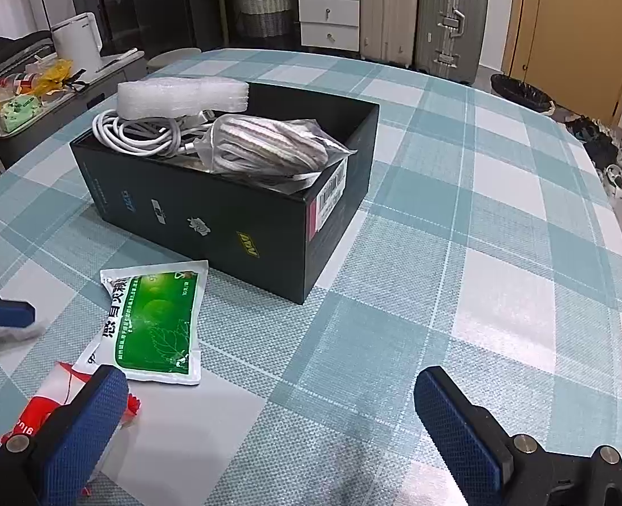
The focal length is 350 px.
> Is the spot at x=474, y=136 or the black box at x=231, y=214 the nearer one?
Going with the black box at x=231, y=214.
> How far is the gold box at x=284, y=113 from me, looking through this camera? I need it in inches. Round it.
I can't see the gold box here.
